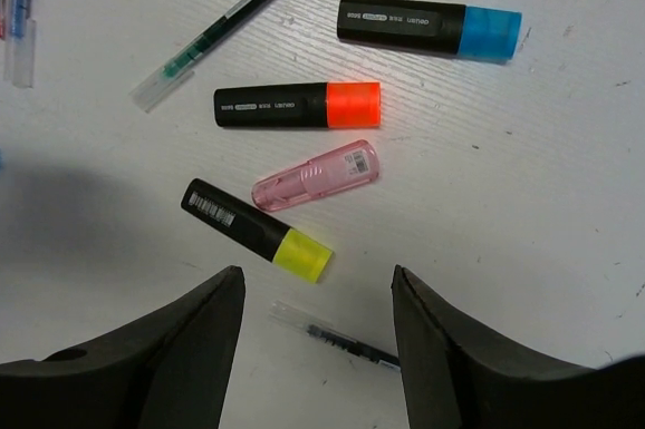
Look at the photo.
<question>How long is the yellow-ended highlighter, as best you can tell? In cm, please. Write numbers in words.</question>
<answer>Ten centimetres</answer>
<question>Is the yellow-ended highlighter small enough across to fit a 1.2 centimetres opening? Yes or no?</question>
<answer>No</answer>
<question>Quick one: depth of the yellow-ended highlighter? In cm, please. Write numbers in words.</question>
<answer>Twenty-nine centimetres</answer>
